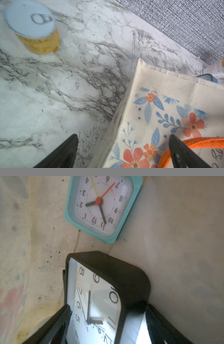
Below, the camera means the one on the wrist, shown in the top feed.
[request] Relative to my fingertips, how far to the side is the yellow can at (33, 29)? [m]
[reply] 0.158 m to the left.
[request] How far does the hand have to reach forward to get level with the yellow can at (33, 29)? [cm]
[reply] 13.3 cm.
